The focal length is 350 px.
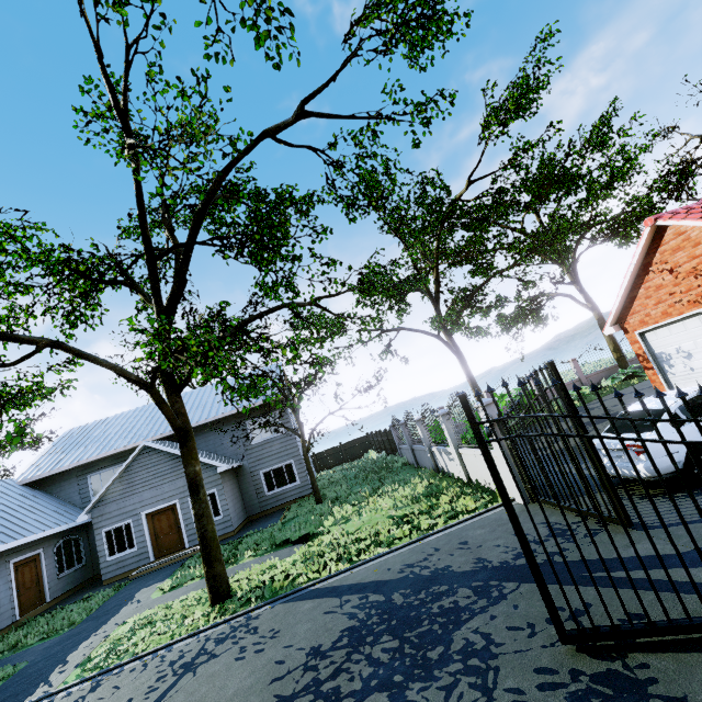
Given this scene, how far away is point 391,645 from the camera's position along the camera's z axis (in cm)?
497

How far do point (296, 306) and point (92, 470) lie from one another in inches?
689

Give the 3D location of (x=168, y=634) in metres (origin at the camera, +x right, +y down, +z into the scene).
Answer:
(-4.27, 6.63, 8.20)

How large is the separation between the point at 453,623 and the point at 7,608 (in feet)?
59.8

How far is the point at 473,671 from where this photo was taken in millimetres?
4000

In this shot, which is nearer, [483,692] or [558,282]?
[483,692]

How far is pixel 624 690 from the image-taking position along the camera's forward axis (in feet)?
10.5

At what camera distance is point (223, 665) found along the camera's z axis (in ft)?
19.9

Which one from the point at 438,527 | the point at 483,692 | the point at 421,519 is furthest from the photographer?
the point at 421,519

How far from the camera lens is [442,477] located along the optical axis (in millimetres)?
13547

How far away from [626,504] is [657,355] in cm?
839

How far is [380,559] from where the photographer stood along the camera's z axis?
828cm

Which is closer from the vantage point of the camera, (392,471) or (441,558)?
(441,558)

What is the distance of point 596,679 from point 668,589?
5.43ft

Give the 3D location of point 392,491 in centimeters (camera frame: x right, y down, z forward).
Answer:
(153, 526, 1309)

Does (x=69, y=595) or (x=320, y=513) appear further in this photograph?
(x=69, y=595)

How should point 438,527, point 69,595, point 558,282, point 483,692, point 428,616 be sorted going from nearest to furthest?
point 483,692, point 428,616, point 438,527, point 69,595, point 558,282

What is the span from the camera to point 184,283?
34.6 feet

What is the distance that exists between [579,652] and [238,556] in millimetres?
11346

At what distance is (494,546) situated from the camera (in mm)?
6828

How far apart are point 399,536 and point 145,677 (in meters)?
5.99

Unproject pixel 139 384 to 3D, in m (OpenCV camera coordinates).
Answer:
(-5.46, 0.87, 9.08)

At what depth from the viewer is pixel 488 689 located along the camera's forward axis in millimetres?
3703
